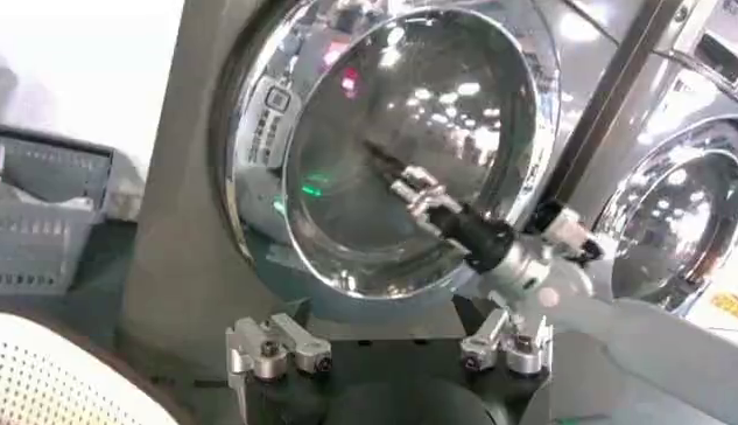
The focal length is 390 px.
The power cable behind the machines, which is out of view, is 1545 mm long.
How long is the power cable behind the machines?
The power cable is 1545 mm long.
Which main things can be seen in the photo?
Round machine doors, a robot arm, gripper jaws, baskets
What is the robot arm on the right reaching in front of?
A shiny round machine door
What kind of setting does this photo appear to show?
A laundry area with front-loading machines
Estimate the depth separation of the grey basket located at (x=49, y=213) relative to the closed dryer door located at (x=381, y=138). Round it.
10 cm farther.
